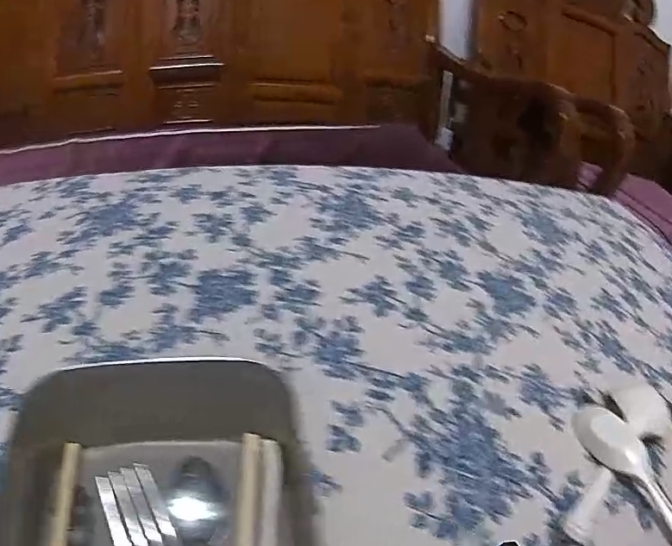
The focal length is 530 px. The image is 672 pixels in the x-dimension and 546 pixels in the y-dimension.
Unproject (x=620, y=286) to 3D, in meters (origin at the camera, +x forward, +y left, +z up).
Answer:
(0.489, -0.289, 0.002)

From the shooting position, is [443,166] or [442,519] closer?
[442,519]

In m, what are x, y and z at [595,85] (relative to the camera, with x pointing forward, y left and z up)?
(1.348, -0.740, 0.583)

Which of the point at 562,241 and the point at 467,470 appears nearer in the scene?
the point at 467,470

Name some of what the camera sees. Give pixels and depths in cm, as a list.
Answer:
- grey tray (158, 383): 23.2 cm
- fork (132, 512): 19.6 cm

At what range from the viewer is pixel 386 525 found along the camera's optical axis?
0.741 ft

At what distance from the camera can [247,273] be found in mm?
402

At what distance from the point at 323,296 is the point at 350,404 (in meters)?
0.110

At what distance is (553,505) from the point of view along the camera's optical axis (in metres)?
0.246

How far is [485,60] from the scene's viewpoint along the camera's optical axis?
1284 millimetres

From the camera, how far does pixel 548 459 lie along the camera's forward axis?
0.274 metres

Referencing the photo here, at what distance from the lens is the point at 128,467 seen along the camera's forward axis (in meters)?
0.231

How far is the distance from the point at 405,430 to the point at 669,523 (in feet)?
0.544

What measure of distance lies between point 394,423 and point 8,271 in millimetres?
332

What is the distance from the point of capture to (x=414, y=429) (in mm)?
282

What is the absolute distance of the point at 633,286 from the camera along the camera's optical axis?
1.628ft

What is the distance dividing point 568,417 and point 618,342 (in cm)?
12.8

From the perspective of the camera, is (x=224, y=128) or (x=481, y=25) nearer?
(x=224, y=128)
